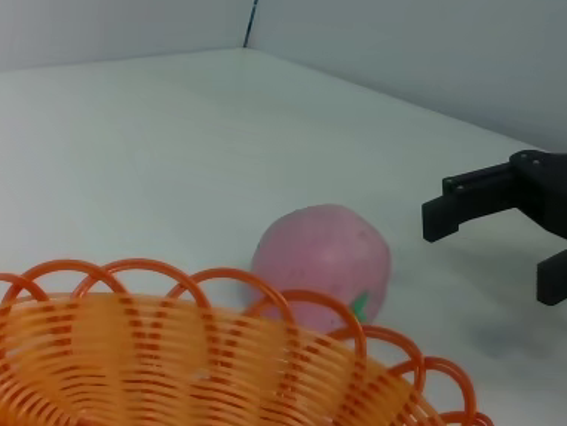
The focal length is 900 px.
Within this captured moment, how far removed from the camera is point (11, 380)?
0.913 feet

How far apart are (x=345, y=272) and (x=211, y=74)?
43.1 centimetres

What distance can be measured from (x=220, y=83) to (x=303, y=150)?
5.72 inches

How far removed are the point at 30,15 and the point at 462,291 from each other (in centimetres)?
35.7

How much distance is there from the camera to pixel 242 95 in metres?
0.725

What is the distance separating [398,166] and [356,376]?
1.169ft

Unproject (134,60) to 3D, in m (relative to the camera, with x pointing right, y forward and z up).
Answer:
(-0.124, 0.748, 0.128)

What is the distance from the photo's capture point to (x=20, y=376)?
281 millimetres

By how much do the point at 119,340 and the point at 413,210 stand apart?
0.298 m

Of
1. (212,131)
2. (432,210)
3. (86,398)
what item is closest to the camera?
(86,398)

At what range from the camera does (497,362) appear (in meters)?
0.407

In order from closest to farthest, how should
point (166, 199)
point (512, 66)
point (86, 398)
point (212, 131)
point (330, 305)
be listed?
1. point (86, 398)
2. point (330, 305)
3. point (166, 199)
4. point (212, 131)
5. point (512, 66)

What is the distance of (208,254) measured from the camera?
43.5 centimetres

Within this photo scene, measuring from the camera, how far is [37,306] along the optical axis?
0.293 metres

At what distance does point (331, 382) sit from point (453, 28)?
1.849ft

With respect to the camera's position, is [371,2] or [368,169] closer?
[368,169]

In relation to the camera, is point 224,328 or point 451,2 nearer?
point 224,328

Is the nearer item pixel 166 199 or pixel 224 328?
pixel 224 328

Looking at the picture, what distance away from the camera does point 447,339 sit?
41.6 cm

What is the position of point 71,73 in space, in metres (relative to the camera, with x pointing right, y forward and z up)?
(-0.157, 0.666, 0.104)

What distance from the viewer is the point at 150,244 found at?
1.410 feet

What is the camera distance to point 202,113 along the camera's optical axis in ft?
2.146

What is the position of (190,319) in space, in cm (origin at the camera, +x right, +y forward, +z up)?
(-3.3, 32.3, -3.8)
